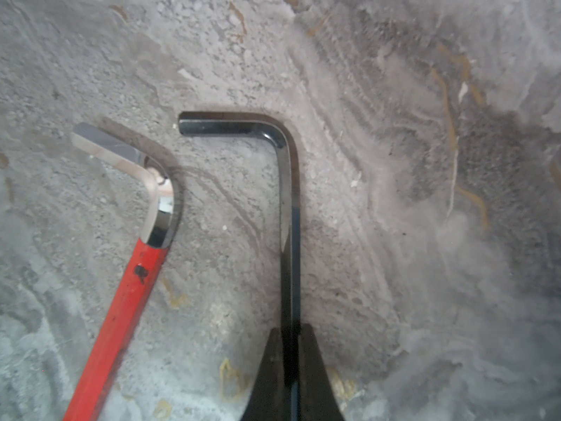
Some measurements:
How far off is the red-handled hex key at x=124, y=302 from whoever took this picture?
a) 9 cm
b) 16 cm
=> a)
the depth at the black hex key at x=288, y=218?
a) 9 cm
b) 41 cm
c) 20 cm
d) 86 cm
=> a)
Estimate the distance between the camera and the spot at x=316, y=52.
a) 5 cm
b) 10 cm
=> b)
